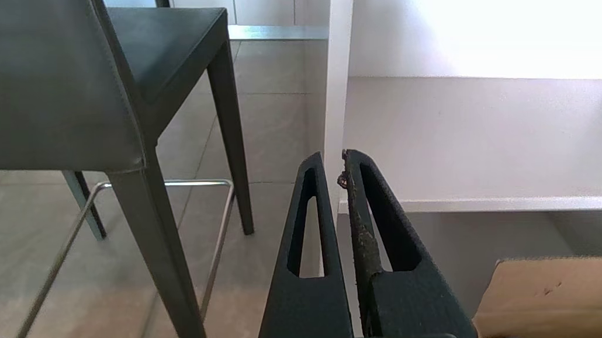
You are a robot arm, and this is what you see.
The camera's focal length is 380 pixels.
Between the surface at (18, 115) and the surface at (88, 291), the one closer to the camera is the surface at (18, 115).
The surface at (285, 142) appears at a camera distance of one hundred thirty-six centimetres.
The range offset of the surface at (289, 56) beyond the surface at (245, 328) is one hundred twenty centimetres.
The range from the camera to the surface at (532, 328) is fifty-nine centimetres.
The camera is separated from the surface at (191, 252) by ninety-six centimetres.
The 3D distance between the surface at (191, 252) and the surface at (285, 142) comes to fifty-five centimetres.
